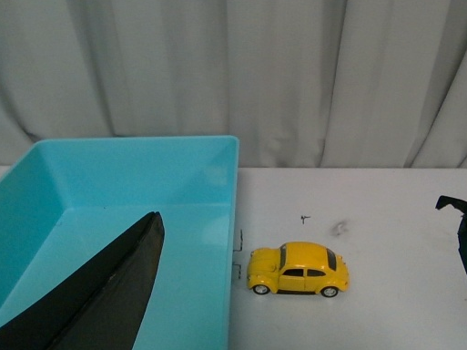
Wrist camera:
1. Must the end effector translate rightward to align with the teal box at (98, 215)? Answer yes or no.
No
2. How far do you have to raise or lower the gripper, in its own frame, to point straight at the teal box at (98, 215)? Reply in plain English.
The gripper should go 25 cm down.
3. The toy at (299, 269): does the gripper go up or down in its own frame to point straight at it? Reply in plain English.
You'd move down.
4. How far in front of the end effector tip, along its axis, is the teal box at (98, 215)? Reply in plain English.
28 cm.
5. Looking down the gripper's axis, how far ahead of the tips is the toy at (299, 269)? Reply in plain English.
17 cm forward.
